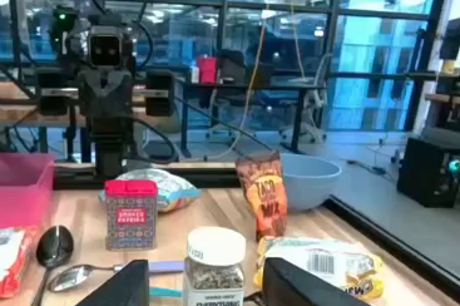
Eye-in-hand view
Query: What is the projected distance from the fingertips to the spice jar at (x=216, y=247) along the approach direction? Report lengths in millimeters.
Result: 179
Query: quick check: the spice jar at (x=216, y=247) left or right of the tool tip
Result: right
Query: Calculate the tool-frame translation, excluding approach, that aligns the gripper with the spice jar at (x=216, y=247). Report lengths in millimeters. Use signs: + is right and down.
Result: (19, 77)
